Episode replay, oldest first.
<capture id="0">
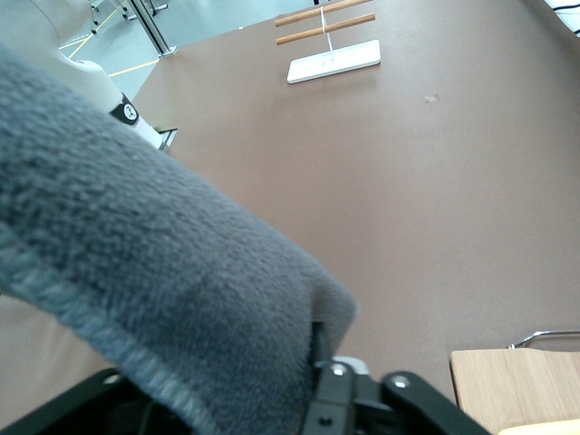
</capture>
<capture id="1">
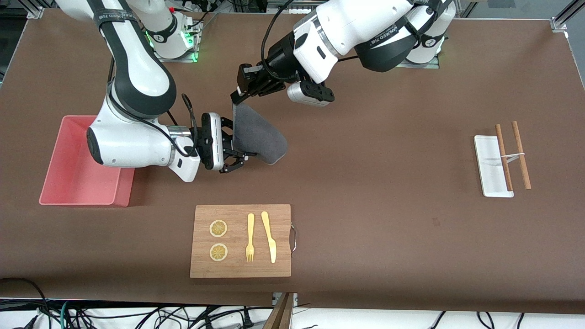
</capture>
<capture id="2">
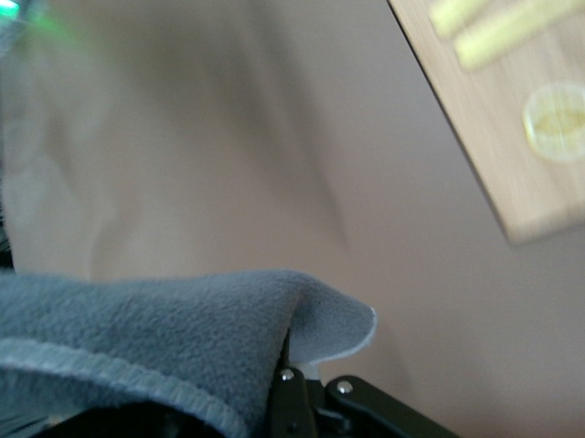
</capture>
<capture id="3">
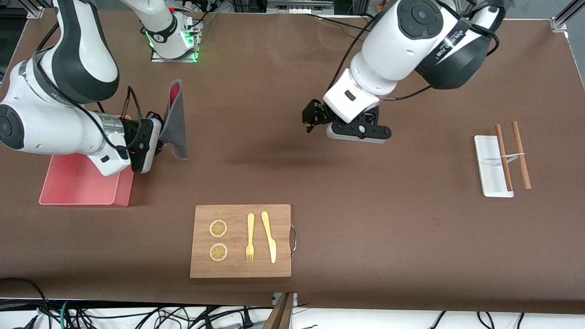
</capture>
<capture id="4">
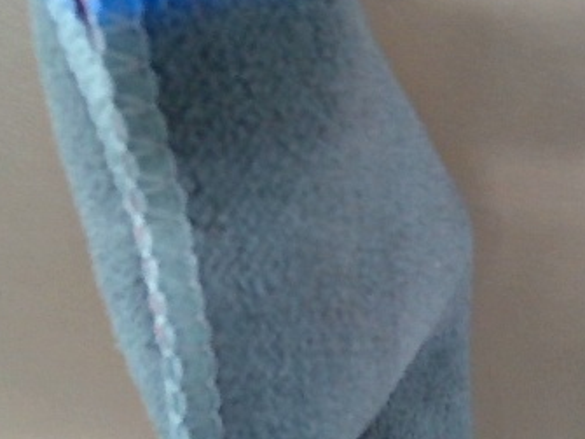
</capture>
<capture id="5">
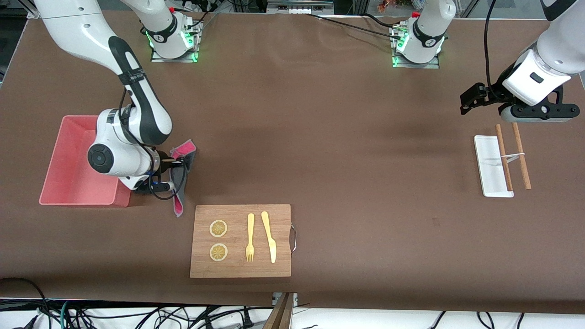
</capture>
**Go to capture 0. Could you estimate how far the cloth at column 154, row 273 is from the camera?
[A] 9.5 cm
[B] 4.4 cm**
[A]

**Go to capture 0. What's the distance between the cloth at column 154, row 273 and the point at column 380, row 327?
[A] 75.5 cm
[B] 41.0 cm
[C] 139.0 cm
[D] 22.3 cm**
[B]

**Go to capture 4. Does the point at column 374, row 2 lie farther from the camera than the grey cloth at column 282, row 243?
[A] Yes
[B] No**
[A]

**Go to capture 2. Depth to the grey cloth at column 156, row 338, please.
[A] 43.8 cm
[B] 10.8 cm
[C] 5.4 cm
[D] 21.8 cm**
[B]

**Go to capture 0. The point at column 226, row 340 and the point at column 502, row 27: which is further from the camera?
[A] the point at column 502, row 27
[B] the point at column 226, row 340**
[A]

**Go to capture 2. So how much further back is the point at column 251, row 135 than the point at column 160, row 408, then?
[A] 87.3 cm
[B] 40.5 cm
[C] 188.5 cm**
[B]

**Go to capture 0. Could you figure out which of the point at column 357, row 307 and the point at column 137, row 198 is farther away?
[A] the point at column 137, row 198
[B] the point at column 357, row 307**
[B]

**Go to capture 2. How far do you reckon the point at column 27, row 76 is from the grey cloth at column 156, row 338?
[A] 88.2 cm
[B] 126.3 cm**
[A]

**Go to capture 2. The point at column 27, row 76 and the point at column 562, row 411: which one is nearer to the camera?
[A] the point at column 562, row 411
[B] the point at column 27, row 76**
[A]

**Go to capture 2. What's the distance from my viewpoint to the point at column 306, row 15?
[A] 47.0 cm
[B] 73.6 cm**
[A]

